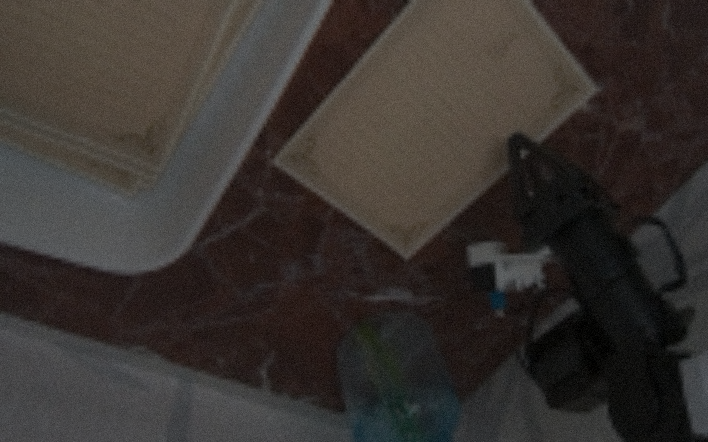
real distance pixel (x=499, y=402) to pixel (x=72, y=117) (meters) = 0.643
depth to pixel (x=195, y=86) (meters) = 0.456
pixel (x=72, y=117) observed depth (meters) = 0.455
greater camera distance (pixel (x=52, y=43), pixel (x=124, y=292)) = pixel (x=124, y=292)
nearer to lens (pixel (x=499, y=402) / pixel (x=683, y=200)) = pixel (x=683, y=200)
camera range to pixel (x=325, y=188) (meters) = 0.542
